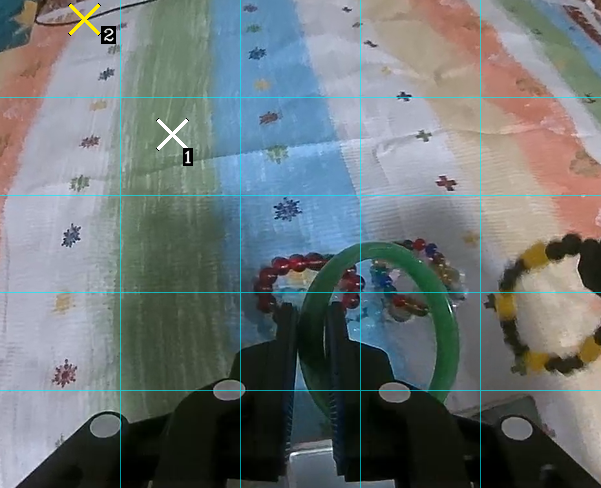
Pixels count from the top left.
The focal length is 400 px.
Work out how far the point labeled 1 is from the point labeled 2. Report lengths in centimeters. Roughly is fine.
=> 34
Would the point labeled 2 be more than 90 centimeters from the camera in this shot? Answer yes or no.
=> no
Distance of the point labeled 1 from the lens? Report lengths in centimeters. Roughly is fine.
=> 36
